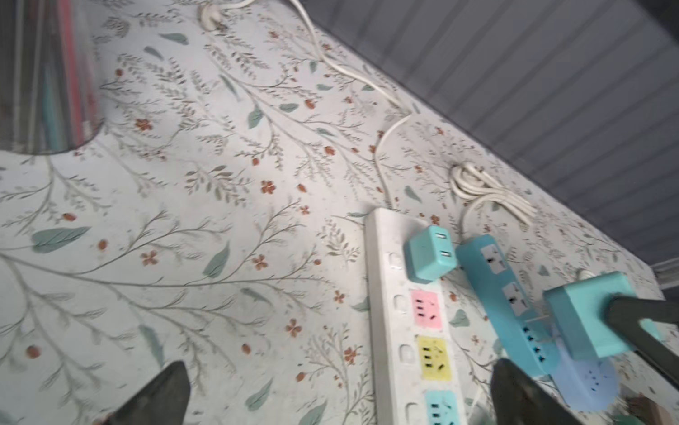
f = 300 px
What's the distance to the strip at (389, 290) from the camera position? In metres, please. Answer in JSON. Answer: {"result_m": 0.294}
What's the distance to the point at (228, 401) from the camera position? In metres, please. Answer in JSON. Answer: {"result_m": 0.225}
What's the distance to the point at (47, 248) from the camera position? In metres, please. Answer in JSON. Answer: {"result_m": 0.216}
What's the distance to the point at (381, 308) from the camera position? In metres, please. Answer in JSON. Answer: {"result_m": 0.286}
